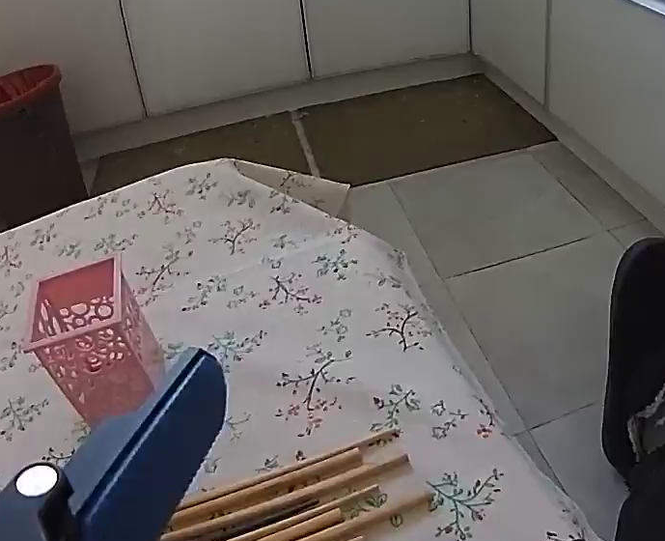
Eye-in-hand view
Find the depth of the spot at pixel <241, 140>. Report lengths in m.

approximately 1.343 m

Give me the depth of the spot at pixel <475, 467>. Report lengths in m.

approximately 0.360 m

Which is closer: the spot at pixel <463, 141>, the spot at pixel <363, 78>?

the spot at pixel <463, 141>

